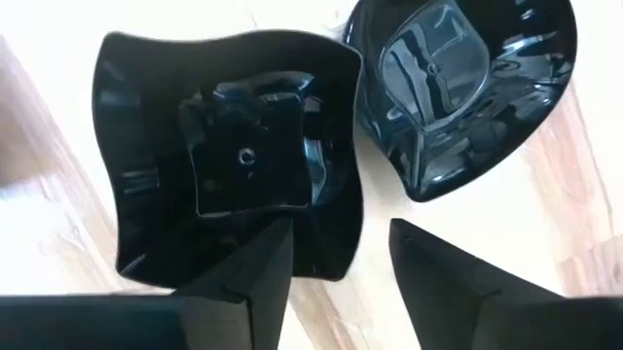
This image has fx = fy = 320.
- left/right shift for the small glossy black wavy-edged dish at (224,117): left: 4 cm
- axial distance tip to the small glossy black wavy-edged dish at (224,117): 2 cm
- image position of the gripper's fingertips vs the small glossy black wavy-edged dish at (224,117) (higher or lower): lower
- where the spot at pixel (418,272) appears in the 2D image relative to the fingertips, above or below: below
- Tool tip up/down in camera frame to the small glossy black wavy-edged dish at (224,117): up
